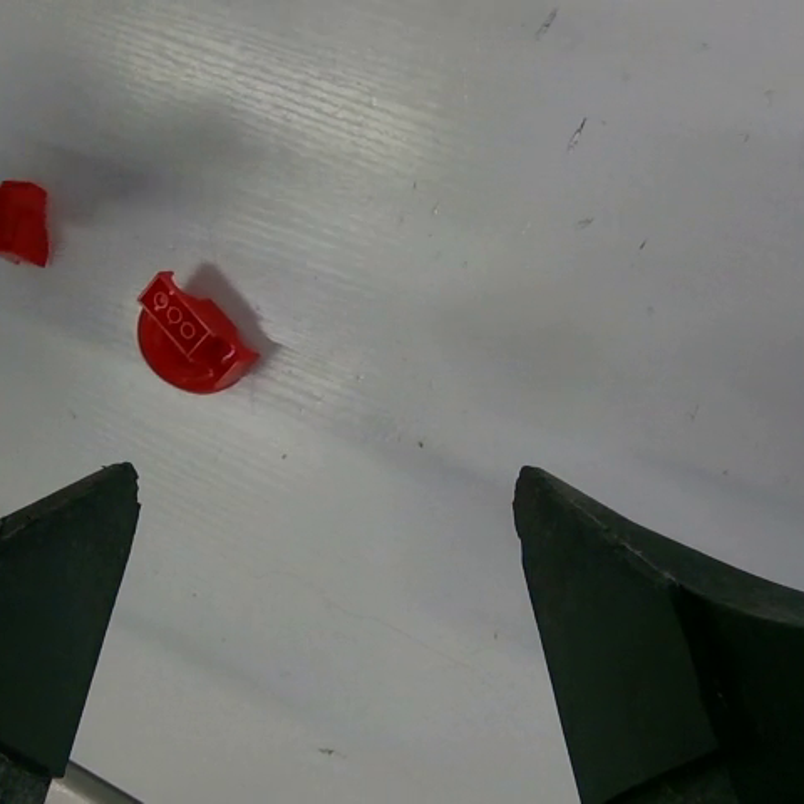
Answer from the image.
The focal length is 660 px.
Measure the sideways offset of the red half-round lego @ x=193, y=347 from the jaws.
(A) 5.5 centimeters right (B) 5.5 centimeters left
B
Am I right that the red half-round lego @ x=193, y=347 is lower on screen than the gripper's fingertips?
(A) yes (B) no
B
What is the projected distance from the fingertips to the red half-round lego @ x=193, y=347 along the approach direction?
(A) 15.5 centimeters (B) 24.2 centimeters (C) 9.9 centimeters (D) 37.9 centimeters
C
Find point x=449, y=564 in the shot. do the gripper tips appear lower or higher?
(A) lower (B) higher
B
